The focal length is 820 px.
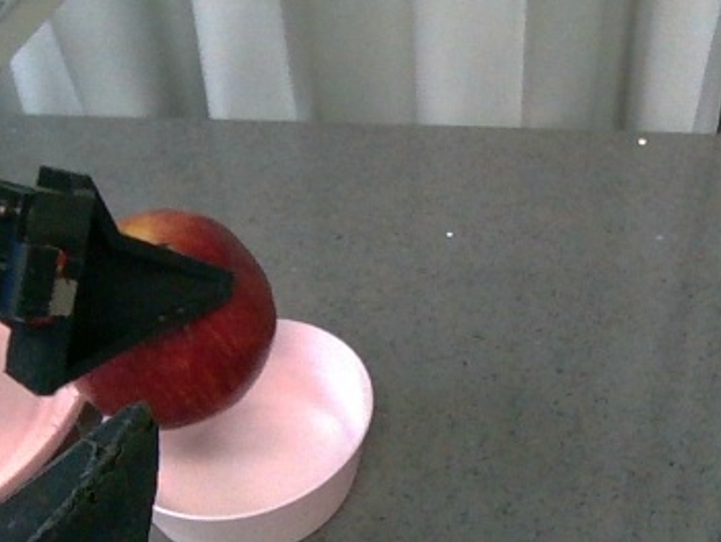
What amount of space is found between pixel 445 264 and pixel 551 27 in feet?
0.790

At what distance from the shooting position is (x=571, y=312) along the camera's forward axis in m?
0.490

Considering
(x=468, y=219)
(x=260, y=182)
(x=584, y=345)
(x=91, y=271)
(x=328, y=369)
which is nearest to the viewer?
(x=91, y=271)

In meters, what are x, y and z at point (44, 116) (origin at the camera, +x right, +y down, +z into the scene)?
(-0.285, -0.140, 0.761)

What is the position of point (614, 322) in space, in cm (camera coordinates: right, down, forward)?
(15.2, 3.1, 48.1)

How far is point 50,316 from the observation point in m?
0.256

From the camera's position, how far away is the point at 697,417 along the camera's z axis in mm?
416

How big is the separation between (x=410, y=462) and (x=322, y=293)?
0.148 m

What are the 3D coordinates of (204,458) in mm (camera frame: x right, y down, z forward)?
(-75, 91, 410)

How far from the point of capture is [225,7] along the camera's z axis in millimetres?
676

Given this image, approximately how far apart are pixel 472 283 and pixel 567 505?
17.5 cm

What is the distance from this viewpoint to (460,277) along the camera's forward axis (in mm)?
525

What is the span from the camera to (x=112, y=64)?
2.393 feet

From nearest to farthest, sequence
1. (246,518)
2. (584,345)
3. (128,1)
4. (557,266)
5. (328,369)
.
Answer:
(246,518)
(328,369)
(584,345)
(557,266)
(128,1)

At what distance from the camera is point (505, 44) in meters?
0.653

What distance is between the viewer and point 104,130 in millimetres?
730

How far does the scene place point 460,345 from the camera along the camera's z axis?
0.471 meters

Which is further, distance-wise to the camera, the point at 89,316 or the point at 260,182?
the point at 260,182

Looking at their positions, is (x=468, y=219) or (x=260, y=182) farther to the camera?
(x=260, y=182)

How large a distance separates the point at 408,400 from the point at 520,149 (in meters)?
0.307

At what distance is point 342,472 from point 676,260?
0.291 meters

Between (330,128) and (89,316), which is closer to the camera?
(89,316)

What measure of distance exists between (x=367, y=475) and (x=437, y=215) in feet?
0.787
